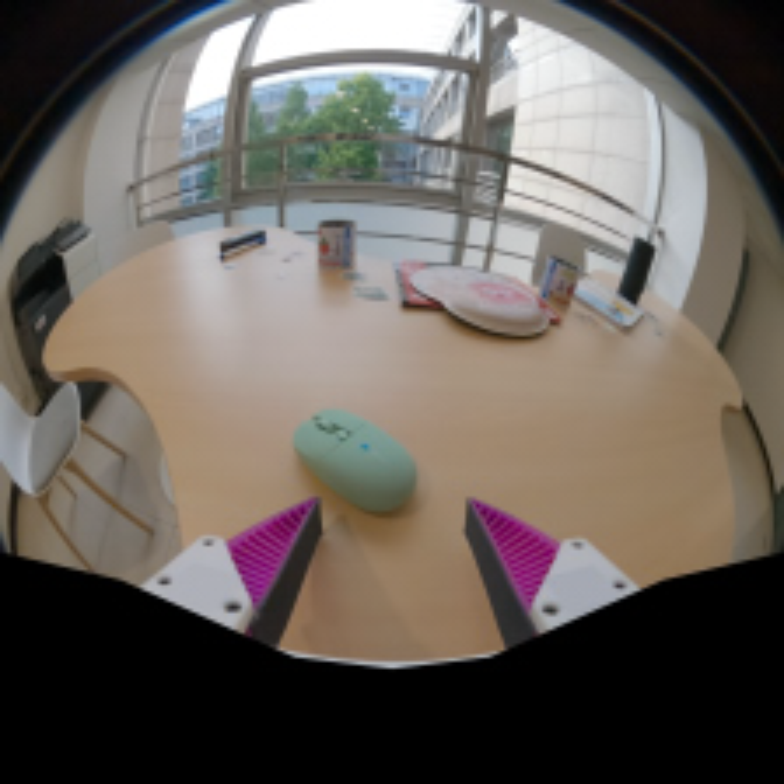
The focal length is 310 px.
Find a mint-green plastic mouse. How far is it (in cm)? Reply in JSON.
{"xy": [362, 463], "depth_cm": 19.9}
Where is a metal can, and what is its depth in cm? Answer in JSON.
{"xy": [337, 239], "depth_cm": 48.5}
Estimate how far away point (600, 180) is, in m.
1.309
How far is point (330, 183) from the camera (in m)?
1.493
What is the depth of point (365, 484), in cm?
19.3
